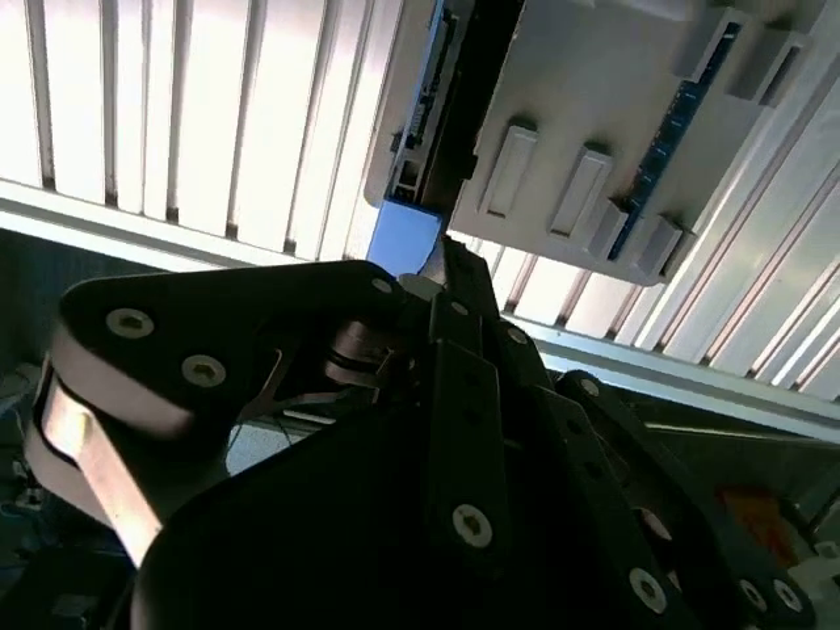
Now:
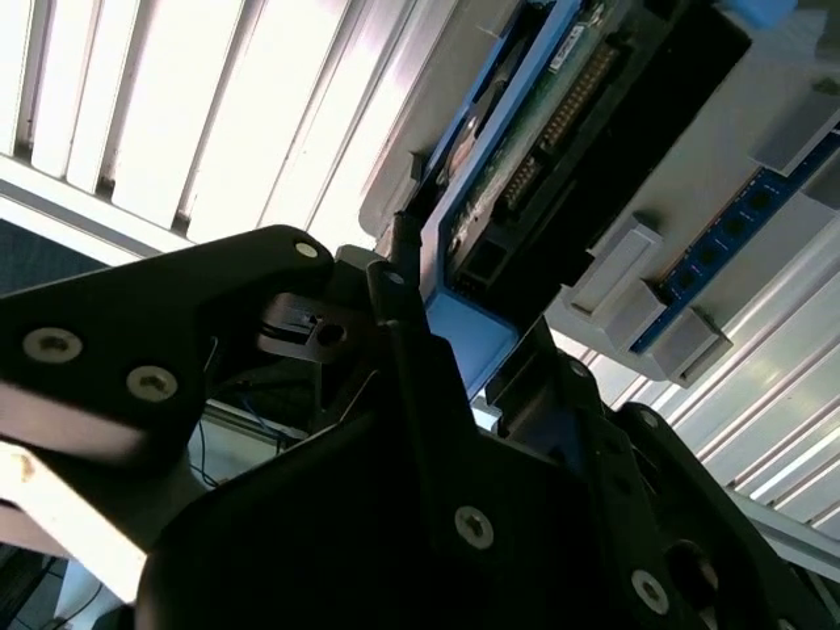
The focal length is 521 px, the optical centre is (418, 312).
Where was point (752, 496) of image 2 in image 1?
[774, 382]
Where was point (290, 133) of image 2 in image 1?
[298, 141]
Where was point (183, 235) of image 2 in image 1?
[234, 239]
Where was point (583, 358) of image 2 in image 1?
[579, 279]
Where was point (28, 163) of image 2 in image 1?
[116, 207]
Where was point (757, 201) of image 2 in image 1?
[680, 108]
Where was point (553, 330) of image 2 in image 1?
[543, 257]
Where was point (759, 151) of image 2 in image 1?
[676, 67]
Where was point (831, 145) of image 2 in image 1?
[725, 47]
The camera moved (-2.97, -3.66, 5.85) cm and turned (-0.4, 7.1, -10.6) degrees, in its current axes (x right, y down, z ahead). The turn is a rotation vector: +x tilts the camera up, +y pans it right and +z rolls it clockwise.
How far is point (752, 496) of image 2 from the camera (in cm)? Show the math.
Match in image 1: (774, 382)
Lens distortion: small
Corrected for the turn = (774, 382) rotated by (0.4, -7.1, 10.6) degrees = (669, 428)
Disparity in x = 669 - 752 = -83 px
Pixels from centre = 669 - 418 = 251 px
Depth = (focal length * move right - pixels from centre * move ahead) / disparity = (521 * (-2.97) - 251 * 5.85) / (-83) = (-1547.37 - 1468.35) / (-83) = -3015.72 / (-83) = 36.3 cm
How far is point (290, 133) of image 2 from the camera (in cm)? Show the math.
Match in image 1: (298, 141)
Lens distortion: small
Corrected for the turn = (298, 141) rotated by (0.4, -7.1, 10.6) degrees = (263, 105)
Disparity in y = 105 - 133 = -28 px
Pixels from centre = 105 - 312 = -207 px
Depth = (focal length * move down - pixels from centre * move ahead) / disparity = (521 * (-3.66) - (-207) * 5.85) / (-28) = (-1906.86 - (-1210.95)) / (-28) = -695.91 / (-28) = 24.9 cm
